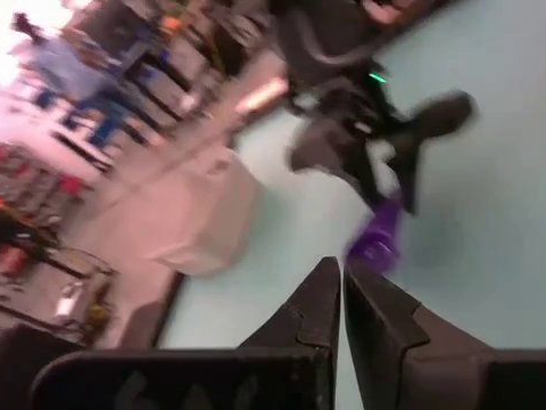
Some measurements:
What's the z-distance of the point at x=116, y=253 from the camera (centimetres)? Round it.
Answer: 382
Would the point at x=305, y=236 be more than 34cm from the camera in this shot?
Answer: Yes.
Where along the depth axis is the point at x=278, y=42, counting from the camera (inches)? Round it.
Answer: 10
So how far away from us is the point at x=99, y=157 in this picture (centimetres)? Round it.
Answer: 534
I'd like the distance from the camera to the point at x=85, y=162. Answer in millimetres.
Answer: 5275
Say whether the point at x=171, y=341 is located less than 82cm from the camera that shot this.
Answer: Yes.
